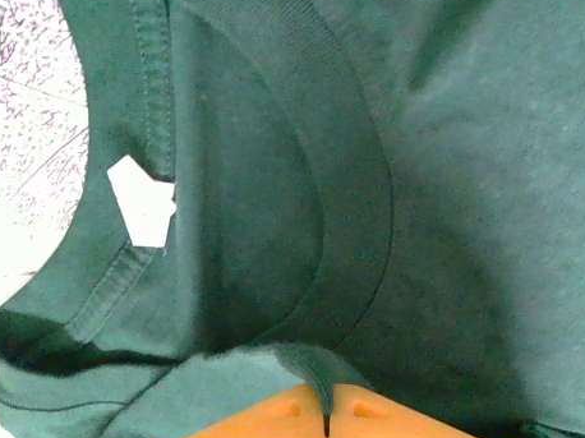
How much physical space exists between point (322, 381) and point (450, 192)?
0.291 ft

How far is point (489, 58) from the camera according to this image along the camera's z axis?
0.136 m

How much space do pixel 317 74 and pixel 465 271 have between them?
0.081 m

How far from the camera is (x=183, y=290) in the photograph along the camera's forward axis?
17.4 centimetres

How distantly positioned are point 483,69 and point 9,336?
0.195m

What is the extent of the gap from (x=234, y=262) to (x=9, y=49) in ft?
0.322

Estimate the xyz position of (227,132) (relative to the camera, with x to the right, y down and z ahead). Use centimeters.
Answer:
(-2.0, -2.7, 15.7)

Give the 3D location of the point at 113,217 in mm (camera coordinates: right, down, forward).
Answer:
(-62, 0, 176)

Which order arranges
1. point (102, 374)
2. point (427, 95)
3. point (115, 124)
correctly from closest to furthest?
point (427, 95) < point (115, 124) < point (102, 374)

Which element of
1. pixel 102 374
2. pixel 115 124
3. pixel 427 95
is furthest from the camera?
pixel 102 374

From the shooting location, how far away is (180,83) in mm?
152

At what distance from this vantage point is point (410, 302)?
0.548 ft

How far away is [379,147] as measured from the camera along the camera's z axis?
0.495 feet

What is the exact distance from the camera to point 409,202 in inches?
6.19

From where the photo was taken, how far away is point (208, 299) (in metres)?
0.175

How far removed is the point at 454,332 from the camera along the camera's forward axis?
0.559 ft

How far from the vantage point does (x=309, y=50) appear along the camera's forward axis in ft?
0.462

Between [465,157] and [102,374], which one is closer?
[465,157]

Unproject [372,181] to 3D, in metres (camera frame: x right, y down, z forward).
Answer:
(0.025, -0.011, 0.153)

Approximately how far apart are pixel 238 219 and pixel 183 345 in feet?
0.175

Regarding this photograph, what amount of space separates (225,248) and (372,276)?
50 millimetres

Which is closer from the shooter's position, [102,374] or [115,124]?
[115,124]
